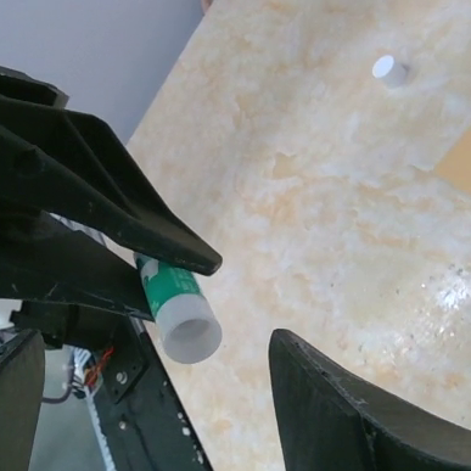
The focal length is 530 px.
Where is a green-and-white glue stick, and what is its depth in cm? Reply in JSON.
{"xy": [180, 308], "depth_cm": 16.9}
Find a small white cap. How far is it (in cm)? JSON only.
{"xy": [388, 68], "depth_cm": 42.7}
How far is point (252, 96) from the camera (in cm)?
59.3
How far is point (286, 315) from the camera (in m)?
0.462
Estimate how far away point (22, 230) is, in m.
0.193
